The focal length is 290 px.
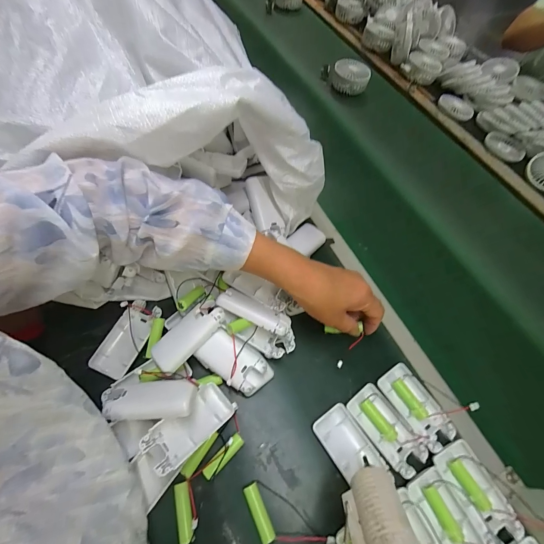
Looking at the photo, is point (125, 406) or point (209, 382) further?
point (209, 382)

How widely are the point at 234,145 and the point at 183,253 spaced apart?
0.243 meters

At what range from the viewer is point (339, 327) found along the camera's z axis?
347 mm

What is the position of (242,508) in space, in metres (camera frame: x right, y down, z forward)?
(-0.030, 0.244, 0.301)

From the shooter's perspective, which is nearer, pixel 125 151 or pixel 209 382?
pixel 125 151

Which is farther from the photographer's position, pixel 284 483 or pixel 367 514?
pixel 284 483

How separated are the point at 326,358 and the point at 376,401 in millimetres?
77

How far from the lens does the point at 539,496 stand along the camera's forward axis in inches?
11.88

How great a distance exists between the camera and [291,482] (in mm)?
316

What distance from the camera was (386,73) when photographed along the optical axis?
2.564 ft

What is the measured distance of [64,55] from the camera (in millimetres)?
298

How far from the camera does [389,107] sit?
64.3 cm

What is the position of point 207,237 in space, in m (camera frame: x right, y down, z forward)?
(-0.064, -0.034, 0.291)

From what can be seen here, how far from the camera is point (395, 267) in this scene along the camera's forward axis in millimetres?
459

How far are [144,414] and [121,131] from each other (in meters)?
0.276

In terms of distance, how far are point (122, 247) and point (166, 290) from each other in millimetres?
115

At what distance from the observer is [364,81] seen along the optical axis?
2.267 feet

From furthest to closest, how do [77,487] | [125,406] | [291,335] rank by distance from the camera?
[291,335]
[125,406]
[77,487]

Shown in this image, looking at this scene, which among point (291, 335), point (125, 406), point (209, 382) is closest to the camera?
point (125, 406)

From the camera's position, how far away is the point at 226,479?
0.314 metres

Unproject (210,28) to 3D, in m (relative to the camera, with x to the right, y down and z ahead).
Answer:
(-0.089, -0.349, 0.419)

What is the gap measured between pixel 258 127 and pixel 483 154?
1.897 ft

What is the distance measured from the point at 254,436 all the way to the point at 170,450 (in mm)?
93
